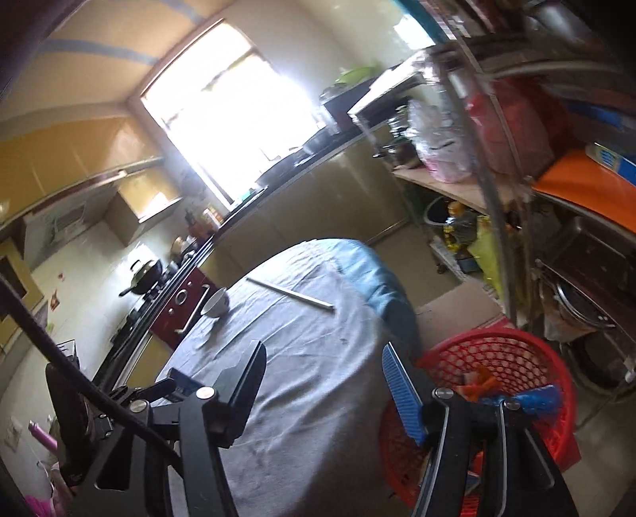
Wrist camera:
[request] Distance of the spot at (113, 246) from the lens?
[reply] 1.337 m
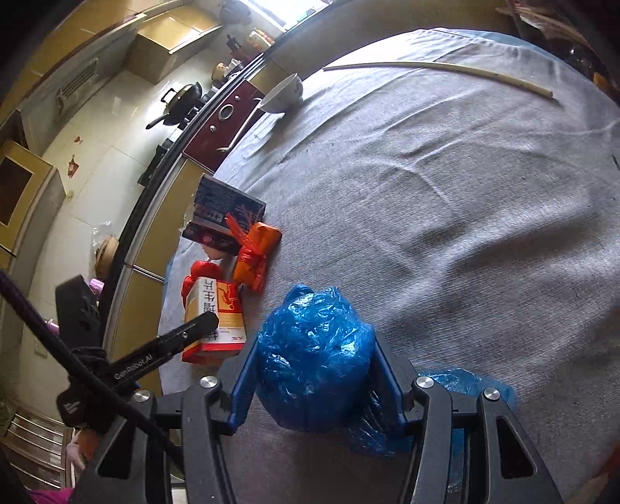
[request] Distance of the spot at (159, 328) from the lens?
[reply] 0.436 m
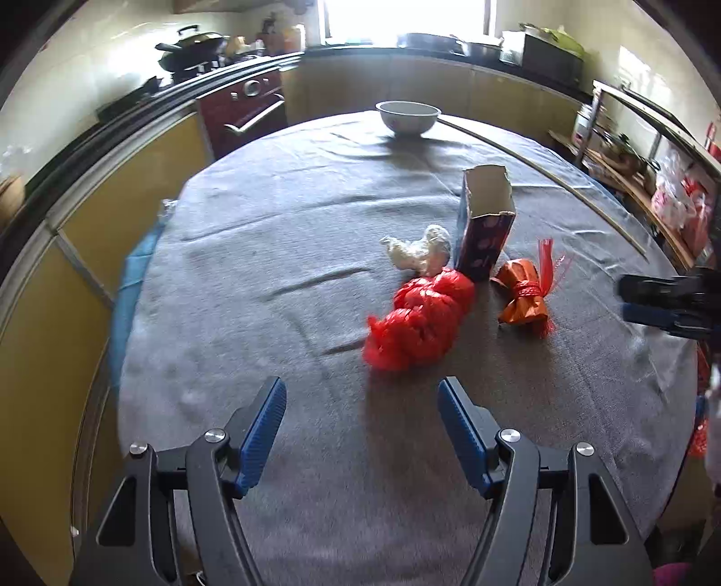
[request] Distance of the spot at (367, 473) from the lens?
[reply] 0.150 m
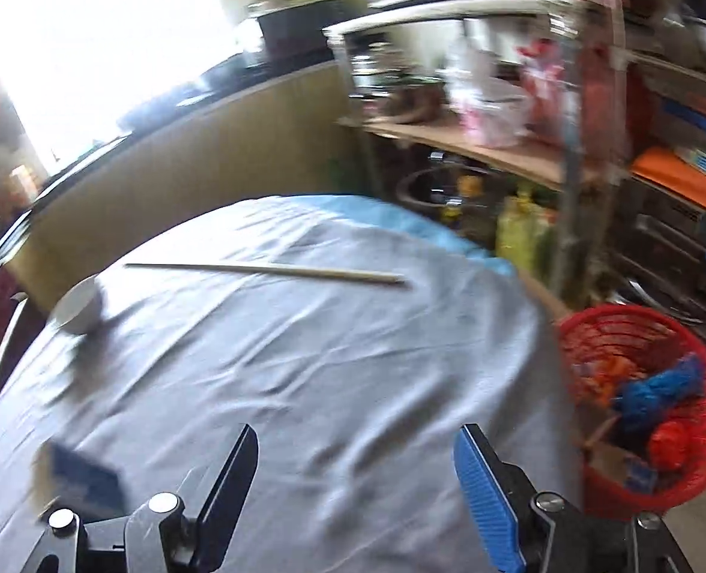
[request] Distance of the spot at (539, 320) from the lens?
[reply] 0.286 m
